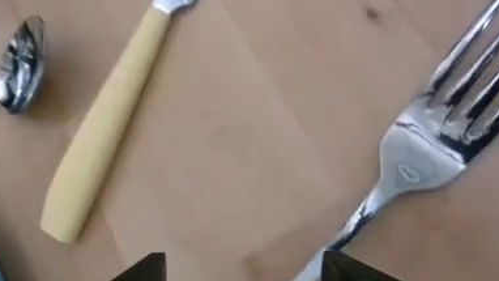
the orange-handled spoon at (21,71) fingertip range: 14.6 cm
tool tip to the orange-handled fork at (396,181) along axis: 2.8 cm
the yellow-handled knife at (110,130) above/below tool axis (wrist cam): 1.9 cm up
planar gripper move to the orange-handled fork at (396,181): 5.0 cm to the right and 1.4 cm up
